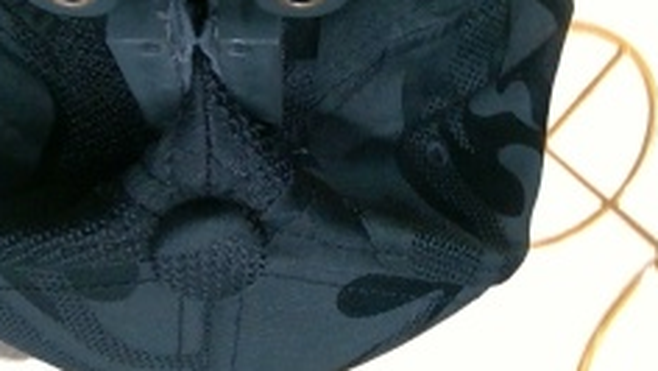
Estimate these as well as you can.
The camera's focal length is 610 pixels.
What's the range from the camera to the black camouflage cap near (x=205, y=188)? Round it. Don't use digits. nine centimetres
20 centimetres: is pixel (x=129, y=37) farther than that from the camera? nope
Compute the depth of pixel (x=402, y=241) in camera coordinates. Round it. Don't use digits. ten centimetres
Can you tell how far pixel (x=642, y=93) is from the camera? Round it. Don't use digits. forty centimetres
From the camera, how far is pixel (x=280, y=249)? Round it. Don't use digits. nine centimetres
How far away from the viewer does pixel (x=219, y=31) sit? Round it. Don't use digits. seven centimetres
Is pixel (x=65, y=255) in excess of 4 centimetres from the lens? yep
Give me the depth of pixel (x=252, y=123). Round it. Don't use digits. nine centimetres
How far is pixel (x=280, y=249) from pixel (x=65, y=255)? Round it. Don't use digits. three centimetres
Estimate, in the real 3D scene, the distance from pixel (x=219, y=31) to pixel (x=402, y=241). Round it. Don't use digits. four centimetres
